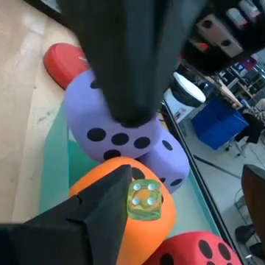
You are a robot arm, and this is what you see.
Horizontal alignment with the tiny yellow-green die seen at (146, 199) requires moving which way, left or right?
Left.
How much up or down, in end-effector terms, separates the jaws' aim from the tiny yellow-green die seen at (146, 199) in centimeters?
Down by 0.6 cm.
